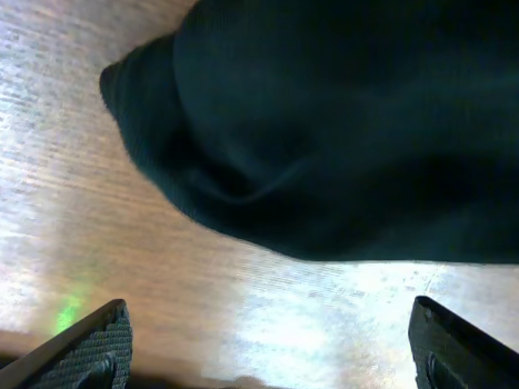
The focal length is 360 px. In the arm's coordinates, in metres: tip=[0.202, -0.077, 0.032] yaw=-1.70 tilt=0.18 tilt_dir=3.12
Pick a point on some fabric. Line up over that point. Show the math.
Fabric: at (362, 123)
Where the gripper would land: (269, 258)
Offset right in the picture ≈ 0.024 m
Offset up in the picture ≈ 0.043 m
Picture right, in the arm's axes = (cos(yaw), sin(yaw)) = (cos(-1.70), sin(-1.70)) = (-0.129, -0.992)
Picture up, in the arm's axes = (-sin(yaw), cos(yaw)) = (0.992, -0.129)
Move = offset right × picture right + offset up × picture up = 0.024 × (-0.129, -0.992) + 0.043 × (0.992, -0.129) = (0.040, -0.029) m
New position = tip + move = (0.202, -0.077) + (0.040, -0.029) = (0.242, -0.106) m
Distance to move = √(0.040² + (-0.029)²) = 0.049 m
Lined up to begin with (within 0.02 m)? 0.049 ≥ 0.02, so no
